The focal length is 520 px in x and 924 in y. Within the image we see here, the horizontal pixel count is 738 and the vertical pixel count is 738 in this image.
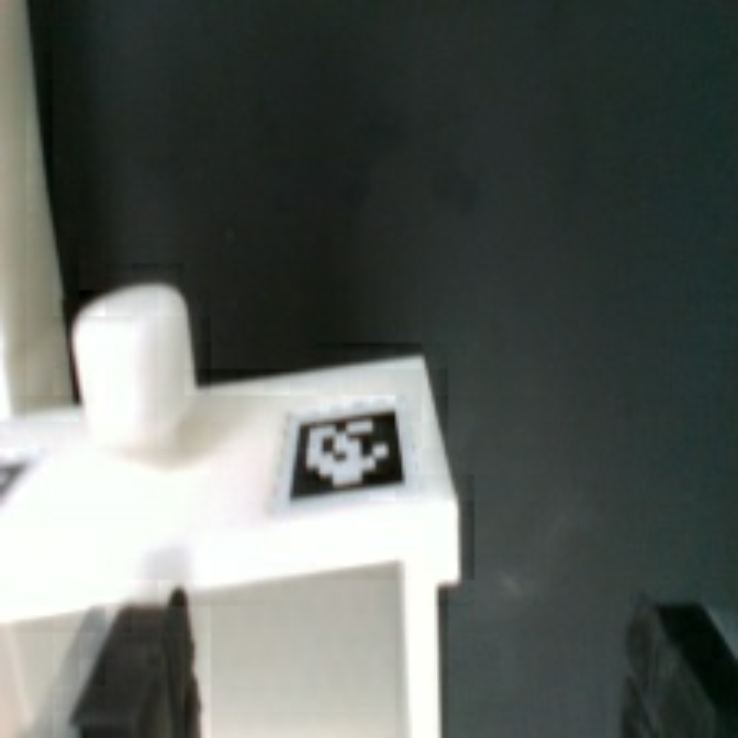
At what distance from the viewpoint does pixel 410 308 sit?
0.170 meters

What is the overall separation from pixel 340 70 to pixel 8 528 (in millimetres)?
107

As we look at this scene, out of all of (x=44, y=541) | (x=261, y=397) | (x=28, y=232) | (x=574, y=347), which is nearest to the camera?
(x=44, y=541)

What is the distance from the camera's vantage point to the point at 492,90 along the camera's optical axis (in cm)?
15.8

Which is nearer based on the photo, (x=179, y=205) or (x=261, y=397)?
(x=261, y=397)

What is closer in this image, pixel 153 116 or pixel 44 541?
pixel 44 541

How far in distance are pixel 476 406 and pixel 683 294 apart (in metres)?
0.071

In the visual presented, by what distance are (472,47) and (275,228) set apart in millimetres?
68

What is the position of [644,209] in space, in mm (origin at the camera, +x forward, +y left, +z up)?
(166, -86, 28)

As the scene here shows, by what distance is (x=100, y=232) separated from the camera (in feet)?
0.532

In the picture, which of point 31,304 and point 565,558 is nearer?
point 31,304

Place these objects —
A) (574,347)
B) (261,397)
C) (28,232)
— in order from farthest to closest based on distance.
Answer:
(574,347), (28,232), (261,397)

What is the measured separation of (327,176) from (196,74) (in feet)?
0.137

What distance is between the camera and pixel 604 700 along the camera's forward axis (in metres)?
0.202

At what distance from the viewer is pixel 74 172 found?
0.158 metres

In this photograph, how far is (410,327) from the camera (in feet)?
0.561

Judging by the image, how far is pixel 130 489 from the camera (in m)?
0.093

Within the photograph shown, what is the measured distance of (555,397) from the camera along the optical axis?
6.99 inches

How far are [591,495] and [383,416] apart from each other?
0.112 m

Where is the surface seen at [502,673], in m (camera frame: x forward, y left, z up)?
(0.198, -0.049, -0.066)

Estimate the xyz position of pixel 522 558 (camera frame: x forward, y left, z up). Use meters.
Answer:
(0.189, -0.054, -0.040)

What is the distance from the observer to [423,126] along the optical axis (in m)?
0.159

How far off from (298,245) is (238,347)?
0.028 m
